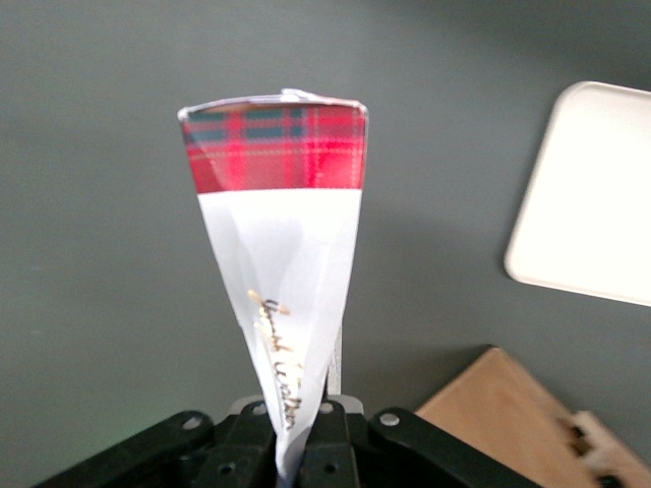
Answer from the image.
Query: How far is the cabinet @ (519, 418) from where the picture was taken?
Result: I'd say 47.6 cm.
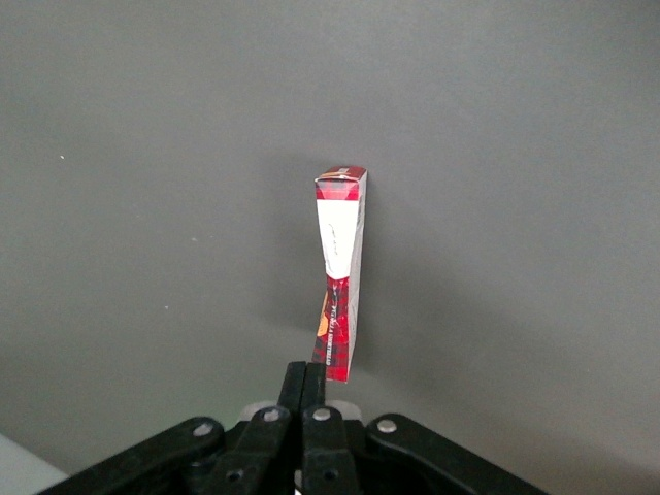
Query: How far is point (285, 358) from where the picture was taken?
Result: I'd say 54.6 cm.
